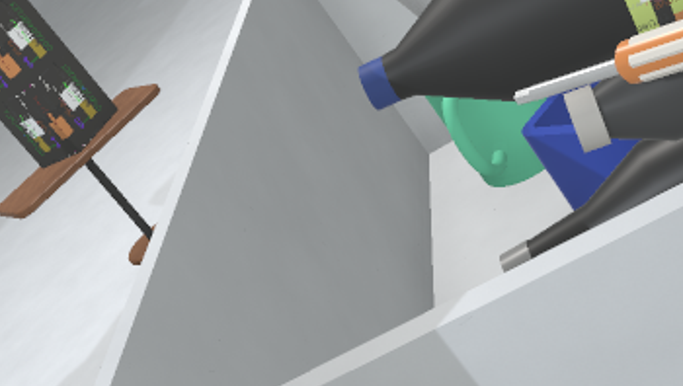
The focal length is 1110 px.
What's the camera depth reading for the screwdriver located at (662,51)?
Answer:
19.1 in
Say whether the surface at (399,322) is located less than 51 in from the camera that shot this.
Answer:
yep
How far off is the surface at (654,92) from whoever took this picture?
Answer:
20.2 in
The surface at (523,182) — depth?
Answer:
31.0 in
